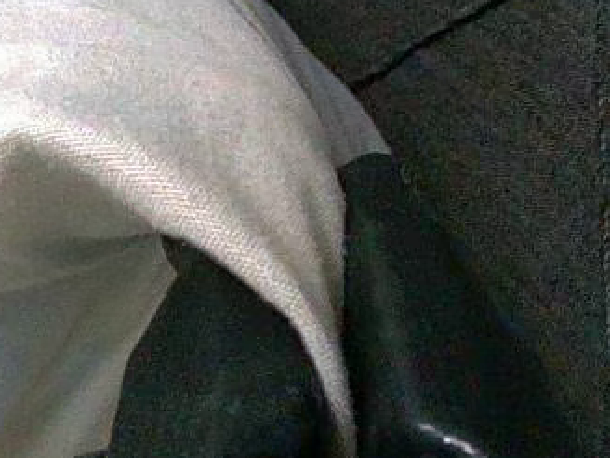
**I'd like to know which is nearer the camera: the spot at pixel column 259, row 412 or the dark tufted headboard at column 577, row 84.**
the spot at pixel column 259, row 412

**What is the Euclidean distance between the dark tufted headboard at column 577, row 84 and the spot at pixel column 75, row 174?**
6.7 inches

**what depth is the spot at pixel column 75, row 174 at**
2.6 inches

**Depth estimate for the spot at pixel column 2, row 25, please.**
3.2 inches

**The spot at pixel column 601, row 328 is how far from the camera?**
8.6 inches

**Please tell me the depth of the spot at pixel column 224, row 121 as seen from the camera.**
2.9 inches

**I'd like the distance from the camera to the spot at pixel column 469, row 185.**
9.6 inches

